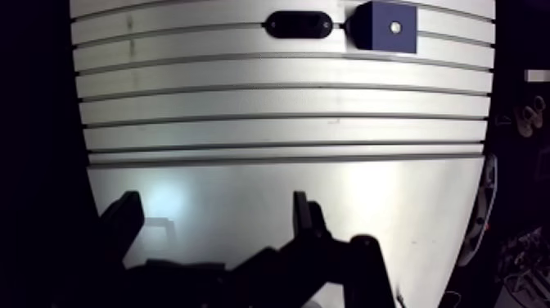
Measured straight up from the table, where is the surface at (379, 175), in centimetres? Its height is 0.0 cm.
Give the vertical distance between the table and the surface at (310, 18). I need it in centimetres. It's 1.6 cm up.
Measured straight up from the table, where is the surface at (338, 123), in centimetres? Its height is 0.0 cm.
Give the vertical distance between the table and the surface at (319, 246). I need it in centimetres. It's 41.1 cm up.
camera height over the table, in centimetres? The camera is at 50.9 cm.
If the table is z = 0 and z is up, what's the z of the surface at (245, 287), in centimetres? It's 43.8 cm up.
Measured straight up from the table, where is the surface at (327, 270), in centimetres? It's 41.1 cm up.
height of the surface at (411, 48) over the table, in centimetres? It's 7.2 cm up.
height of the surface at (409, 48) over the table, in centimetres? Its height is 7.2 cm.
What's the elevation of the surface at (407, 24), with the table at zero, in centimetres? It's 7.3 cm up.
